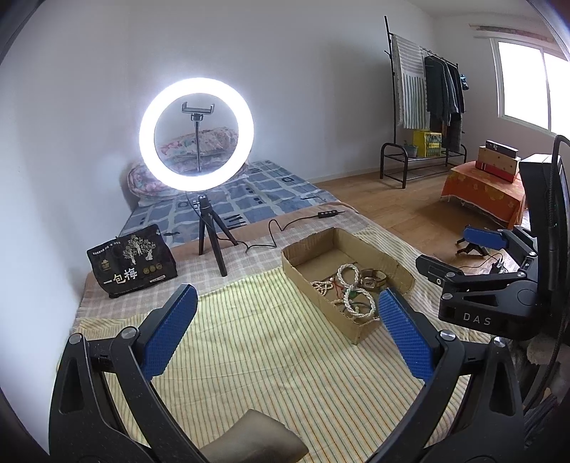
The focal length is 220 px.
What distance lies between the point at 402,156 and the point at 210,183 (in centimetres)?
197.3

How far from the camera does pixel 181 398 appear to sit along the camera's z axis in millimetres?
241

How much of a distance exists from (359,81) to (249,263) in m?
2.066

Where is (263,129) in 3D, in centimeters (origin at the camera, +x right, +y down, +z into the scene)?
(-17.7, -76.3, 164.7)

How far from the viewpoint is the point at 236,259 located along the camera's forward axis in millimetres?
577

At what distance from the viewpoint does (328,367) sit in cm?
29.3

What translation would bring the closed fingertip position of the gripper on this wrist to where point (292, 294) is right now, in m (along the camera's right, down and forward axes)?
(0.014, 0.111, 0.313)

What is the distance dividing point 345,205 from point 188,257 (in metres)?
0.585

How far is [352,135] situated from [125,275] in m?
2.103

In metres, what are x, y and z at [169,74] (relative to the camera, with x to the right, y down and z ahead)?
(-0.855, -1.104, 1.169)

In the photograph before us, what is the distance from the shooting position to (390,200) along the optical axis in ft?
5.174

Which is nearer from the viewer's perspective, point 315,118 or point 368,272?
point 368,272

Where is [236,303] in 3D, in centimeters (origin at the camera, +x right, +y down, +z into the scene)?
(-10.3, 16.6, 43.3)

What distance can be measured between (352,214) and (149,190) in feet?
3.418

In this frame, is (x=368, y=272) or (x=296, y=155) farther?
(x=296, y=155)

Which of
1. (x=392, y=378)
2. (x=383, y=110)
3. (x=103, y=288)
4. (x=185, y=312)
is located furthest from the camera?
(x=383, y=110)

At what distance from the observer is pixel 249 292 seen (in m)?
0.460

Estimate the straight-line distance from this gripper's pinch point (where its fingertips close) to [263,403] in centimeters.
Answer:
26.1

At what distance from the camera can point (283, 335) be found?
36.0 cm

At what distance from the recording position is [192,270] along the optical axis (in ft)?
1.783

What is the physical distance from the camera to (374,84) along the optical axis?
1.785m

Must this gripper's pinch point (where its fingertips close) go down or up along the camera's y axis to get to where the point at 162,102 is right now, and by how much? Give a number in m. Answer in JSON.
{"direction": "up", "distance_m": 0.284}

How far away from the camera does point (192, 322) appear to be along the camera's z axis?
1.272ft

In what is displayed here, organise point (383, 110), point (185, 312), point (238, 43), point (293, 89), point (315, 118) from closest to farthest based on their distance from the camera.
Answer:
point (185, 312) < point (238, 43) < point (293, 89) < point (315, 118) < point (383, 110)

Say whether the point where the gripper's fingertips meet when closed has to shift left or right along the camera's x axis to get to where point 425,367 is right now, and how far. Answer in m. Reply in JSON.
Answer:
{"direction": "right", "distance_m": 0.051}

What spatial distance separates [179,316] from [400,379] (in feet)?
1.131

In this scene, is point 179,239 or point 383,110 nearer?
point 179,239
